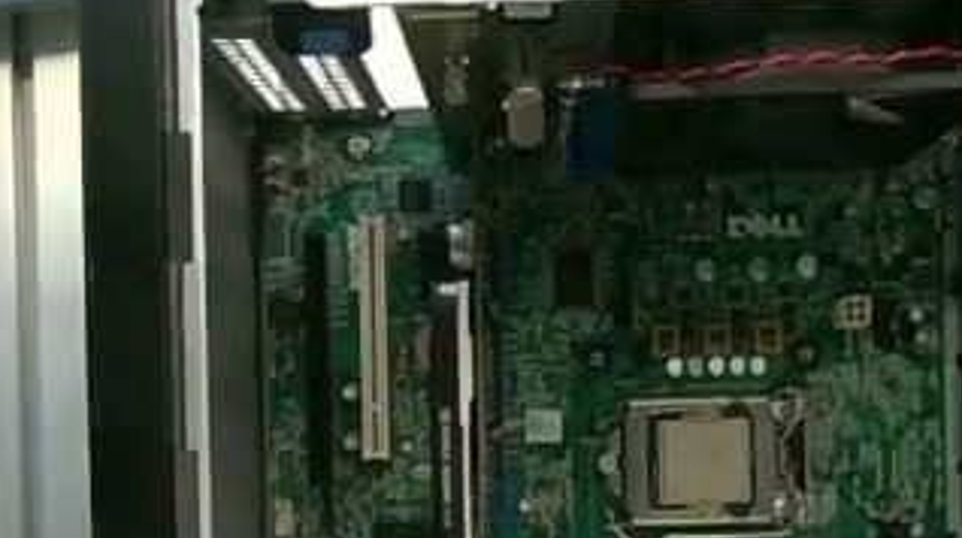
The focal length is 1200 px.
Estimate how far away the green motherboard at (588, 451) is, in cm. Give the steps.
True size ≈ 24.4 cm
Edge pixels: (267, 451), (945, 451)
Apparent size = 945 − 267 = 678 px
Distance from the camera = focal length × true size ÷ apparent size = 1200 × 24.4 ÷ 678 = 43.2 cm
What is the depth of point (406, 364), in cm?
42.9
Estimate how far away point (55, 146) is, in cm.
45.2
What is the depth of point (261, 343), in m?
0.438
